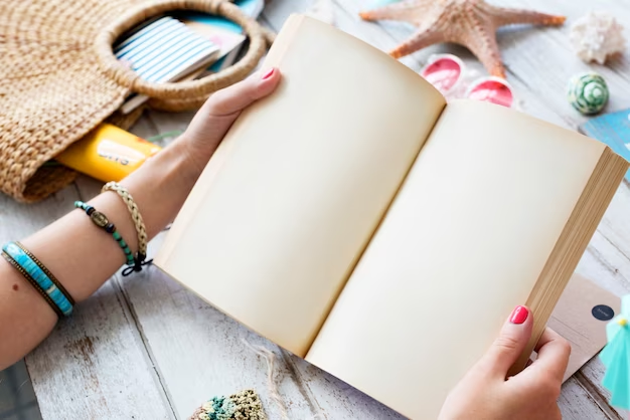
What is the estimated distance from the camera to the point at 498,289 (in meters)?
0.54

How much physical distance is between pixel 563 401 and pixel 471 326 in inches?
5.8

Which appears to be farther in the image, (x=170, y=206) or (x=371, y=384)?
(x=170, y=206)

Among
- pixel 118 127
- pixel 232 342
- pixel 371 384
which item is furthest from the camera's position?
pixel 118 127

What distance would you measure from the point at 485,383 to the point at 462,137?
0.72 ft

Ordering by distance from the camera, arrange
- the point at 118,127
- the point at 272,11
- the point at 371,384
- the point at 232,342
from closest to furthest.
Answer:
the point at 371,384 → the point at 232,342 → the point at 118,127 → the point at 272,11

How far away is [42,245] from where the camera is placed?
661 millimetres

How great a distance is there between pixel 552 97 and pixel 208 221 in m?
0.50

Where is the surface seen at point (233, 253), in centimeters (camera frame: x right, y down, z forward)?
(-8, 4, 61)

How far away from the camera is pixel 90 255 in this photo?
673mm

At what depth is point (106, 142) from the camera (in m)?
0.80

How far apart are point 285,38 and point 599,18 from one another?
1.53ft

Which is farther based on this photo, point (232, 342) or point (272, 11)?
point (272, 11)

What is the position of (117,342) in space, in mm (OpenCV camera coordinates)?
(-204, 137, 662)

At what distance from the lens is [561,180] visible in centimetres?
54

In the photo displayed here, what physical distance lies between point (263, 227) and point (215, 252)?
5 cm

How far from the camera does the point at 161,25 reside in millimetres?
917

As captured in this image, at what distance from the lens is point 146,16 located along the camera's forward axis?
36.6 inches

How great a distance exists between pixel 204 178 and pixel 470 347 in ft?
0.99

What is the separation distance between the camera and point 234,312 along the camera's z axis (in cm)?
59

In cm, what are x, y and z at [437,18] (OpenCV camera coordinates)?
(17, -26, 88)

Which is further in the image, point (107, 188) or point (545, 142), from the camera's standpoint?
point (107, 188)

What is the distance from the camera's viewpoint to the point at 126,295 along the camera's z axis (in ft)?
2.29
